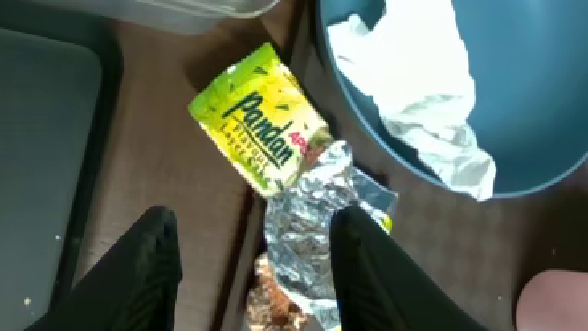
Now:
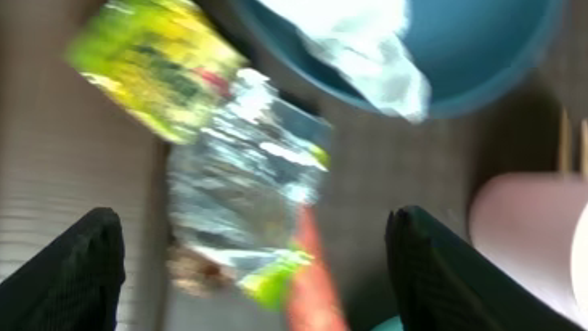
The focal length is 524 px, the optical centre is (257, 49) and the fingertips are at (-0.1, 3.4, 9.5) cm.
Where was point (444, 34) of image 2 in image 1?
[507, 125]
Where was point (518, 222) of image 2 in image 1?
[568, 319]
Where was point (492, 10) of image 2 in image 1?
[551, 109]
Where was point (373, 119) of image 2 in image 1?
[432, 194]
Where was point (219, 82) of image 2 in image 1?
[310, 148]
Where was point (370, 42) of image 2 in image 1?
[439, 123]
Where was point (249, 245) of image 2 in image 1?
[325, 296]
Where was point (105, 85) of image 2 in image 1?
[216, 138]
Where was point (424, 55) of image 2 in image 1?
[489, 141]
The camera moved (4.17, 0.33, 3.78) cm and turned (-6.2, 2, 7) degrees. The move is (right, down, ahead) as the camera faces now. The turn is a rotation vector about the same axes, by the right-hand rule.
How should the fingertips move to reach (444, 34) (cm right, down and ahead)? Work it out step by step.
Match in image 1: (507, 125)
Lens distortion: small
Corrected for the turn = (507, 125) rotated by (6.2, -2, -7) degrees = (487, 38)
Shift in x = 487 - 444 = 43 px
Pixels from centre = 487 - 257 = 230 px
Depth = (focal length × move right - pixels from centre × move ahead) / shift = (524 × 4.17 - 230 × 3.78) / 43 = (2185.08 - 869.4) / 43 = 1315.68 / 43 = 30.6 cm
Right of the camera = (x - centre x) × depth / focal length = (444 - 257) × 30.6 / 524 = 10.9 cm
Down from the camera = (y - centre y) × depth / focal length = (34 - 49) × 30.6 / 524 = -0.9 cm
Offset = (right, down, depth) - fingertips = (10.9, -0.9, 30.6) - (-0.1, 3.4, 9.5) = (11.0, -4.3, 21.1) cm
Would the fingertips close on that exact spot? no
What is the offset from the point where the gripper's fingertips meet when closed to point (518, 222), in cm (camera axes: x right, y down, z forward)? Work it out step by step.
Match in image 1: (568, 319)
Lens distortion: small, but the parallax is too slight for a reliable depth
Depth ≈ 26.5 cm
Right of the camera ≈ 13.3 cm
Down from the camera ≈ 8.9 cm
Offset = (right, down, depth) - fingertips = (13.3, 8.9, 26.5) - (-0.1, 3.4, 9.5) = (13.4, 5.5, 17.0) cm
Would the fingertips close on that exact spot? no
